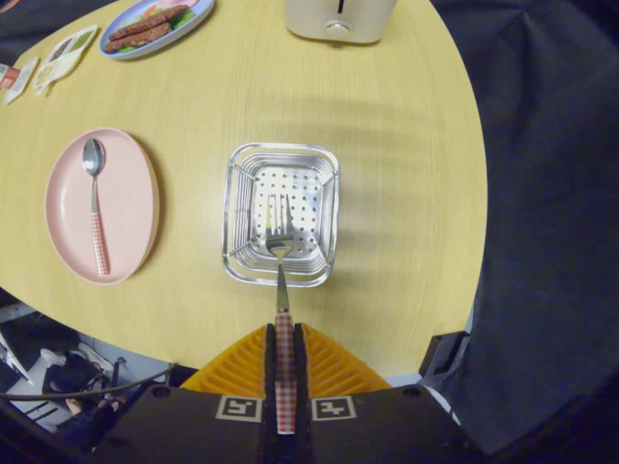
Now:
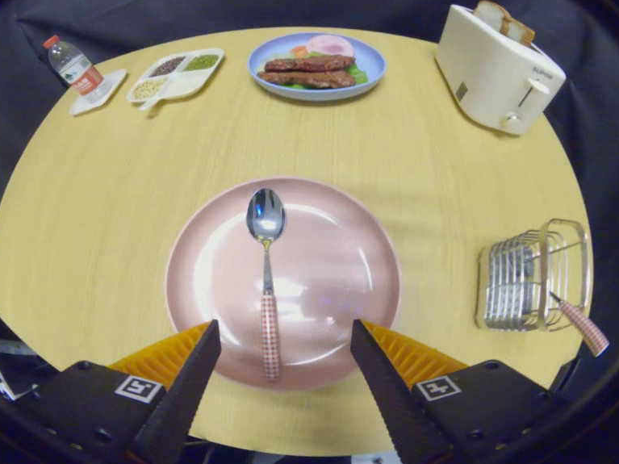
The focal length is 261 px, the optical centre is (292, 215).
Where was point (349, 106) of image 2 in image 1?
[168, 52]
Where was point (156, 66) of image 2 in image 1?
[54, 51]
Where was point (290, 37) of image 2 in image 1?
[146, 0]
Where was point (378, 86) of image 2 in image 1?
[201, 26]
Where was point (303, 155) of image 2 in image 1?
[121, 105]
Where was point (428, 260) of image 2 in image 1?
[197, 179]
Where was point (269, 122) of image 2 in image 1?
[109, 82]
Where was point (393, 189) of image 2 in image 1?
[178, 120]
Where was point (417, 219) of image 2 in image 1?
[192, 144]
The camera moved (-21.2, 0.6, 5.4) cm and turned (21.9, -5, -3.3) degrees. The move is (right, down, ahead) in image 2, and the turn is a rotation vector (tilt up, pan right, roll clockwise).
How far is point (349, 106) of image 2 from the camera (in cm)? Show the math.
Match in image 1: (168, 52)
Lens distortion: too large to triangulate
Depth by eye ≈ 30.9 cm
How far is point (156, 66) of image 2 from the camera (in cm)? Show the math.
Match in image 1: (54, 51)
Lens distortion: too large to triangulate
Depth by eye ≈ 36.5 cm
